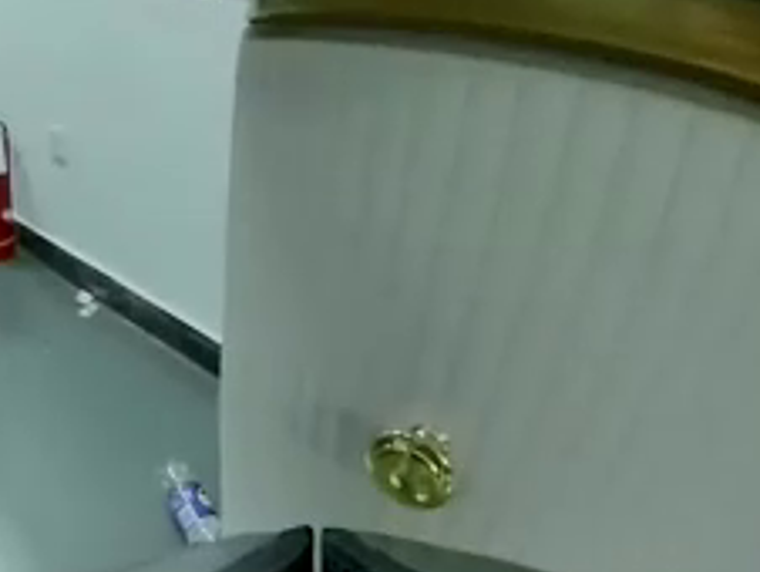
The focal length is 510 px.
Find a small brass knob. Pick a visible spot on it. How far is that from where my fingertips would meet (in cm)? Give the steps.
Where the fingertips would meet: at (289, 528), depth ≈ 10.7 cm
Small brass knob: at (408, 462), depth ≈ 13.8 cm
Ahead = object depth - fingertip depth = 13.8 - 10.7 = 3.1 cm
Right of the fingertips ≈ 3.2 cm
Down from the fingertips ≈ -0.4 cm
Total distance = √(ahead² + right² + down²) = √(3.1² + 3.2² + (-0.4)²) = 4.5 cm
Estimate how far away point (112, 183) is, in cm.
121.0
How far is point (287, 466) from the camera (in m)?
0.189
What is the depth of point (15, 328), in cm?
124.2
